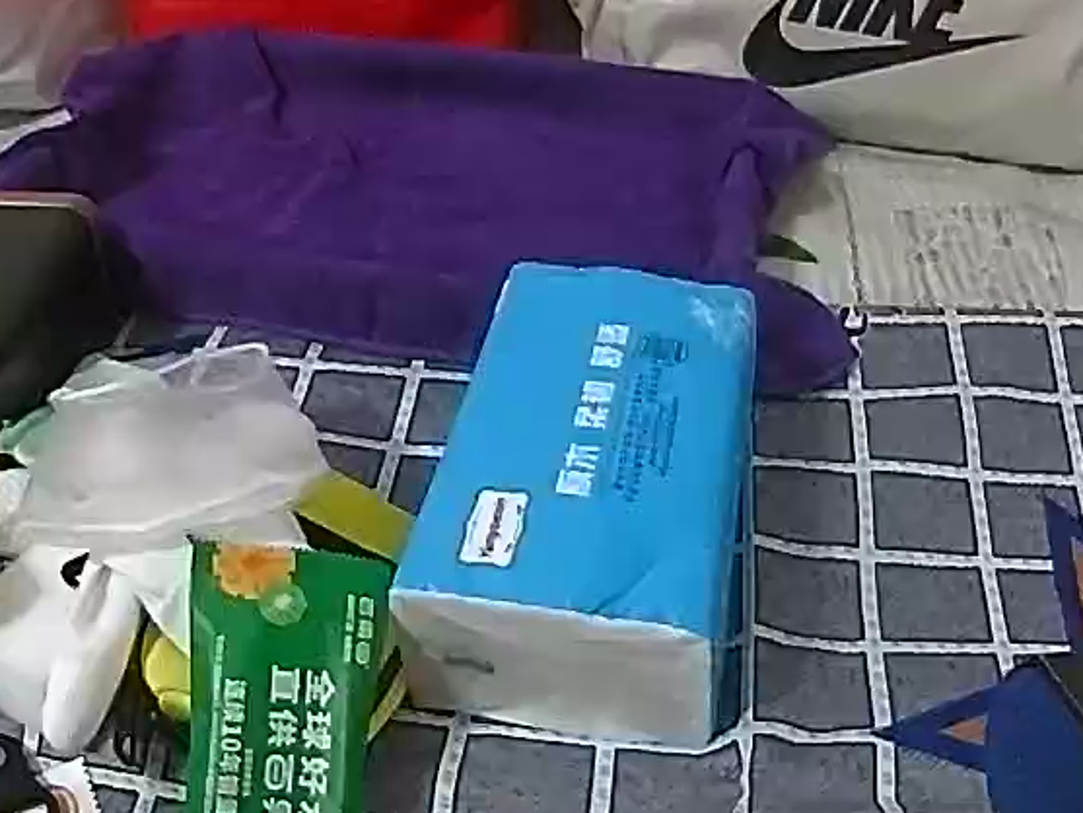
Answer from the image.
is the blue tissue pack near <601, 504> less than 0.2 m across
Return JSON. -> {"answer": true}
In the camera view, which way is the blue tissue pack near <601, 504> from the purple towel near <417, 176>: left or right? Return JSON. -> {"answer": "right"}
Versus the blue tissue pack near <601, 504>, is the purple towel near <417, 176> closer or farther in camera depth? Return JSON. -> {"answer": "farther"}
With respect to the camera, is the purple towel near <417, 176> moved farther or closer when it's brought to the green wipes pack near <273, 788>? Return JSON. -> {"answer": "closer"}
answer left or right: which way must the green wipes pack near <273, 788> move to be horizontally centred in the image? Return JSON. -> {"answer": "right"}
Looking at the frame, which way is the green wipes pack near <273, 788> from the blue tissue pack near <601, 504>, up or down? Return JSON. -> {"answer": "down"}
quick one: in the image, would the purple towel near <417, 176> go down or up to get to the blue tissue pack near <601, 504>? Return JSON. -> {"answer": "down"}
